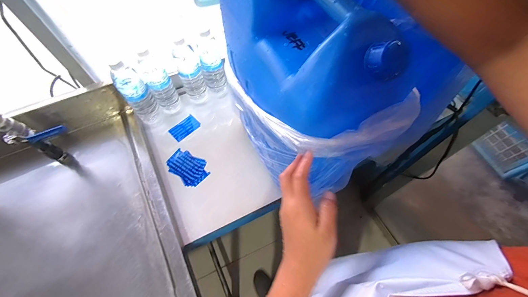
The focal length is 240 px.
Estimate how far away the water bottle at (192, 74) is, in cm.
66.1
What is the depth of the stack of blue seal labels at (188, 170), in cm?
62.8
